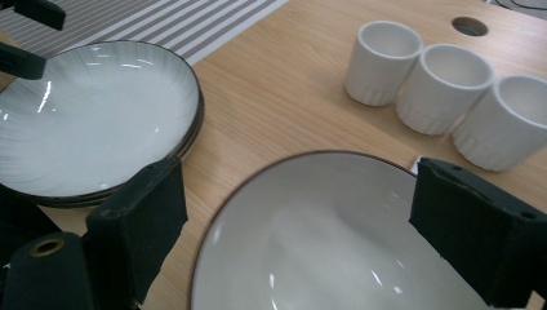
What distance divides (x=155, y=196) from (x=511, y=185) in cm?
31.5

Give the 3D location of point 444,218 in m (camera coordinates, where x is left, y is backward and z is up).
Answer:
(-0.050, -0.080, -0.018)

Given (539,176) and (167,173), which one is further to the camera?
(539,176)

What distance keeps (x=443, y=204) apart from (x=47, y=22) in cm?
39.1

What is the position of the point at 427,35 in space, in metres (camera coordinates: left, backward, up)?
(-0.218, -0.389, 0.167)

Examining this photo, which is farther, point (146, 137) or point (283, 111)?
point (283, 111)

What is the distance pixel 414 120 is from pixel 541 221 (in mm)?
242

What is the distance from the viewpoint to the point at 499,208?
0.064 metres

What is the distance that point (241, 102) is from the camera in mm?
310

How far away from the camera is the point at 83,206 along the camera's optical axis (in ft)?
0.687

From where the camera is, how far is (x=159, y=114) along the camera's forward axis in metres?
0.281

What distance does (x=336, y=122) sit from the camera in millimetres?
297

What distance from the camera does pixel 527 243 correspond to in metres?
0.061

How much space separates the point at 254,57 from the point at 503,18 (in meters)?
0.382

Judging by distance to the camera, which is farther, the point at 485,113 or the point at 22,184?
the point at 485,113

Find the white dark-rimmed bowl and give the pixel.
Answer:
(336, 238)

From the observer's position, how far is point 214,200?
0.245 m

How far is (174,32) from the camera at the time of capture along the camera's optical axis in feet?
1.244
